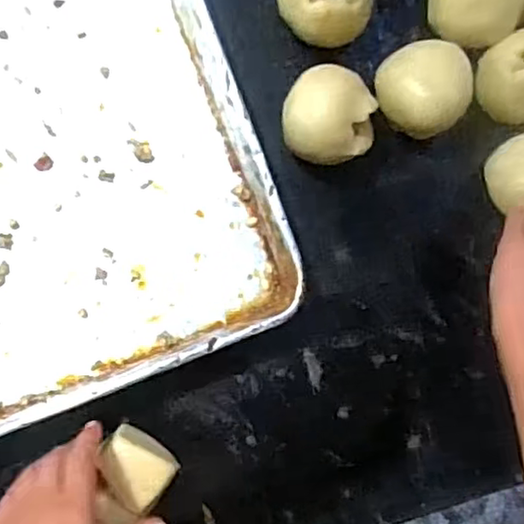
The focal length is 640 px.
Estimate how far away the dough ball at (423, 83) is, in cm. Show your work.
Edges: (423, 40), (423, 139)
Real span: about 8.4 cm
Span in pixels = 139 - 40 = 99 px
Depth = focal length * real span / span in pixels = 640 * 8.4 / 99 = 54.3 cm
